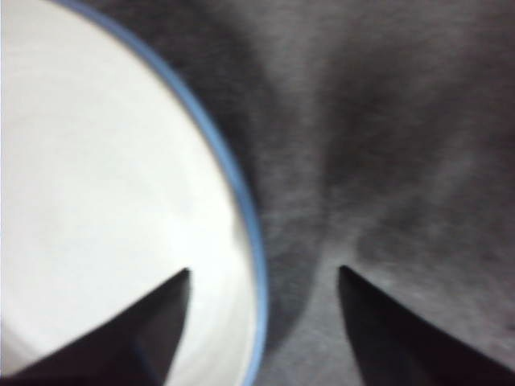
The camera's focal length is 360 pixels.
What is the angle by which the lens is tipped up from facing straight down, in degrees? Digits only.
29
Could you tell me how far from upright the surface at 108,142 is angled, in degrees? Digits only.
86
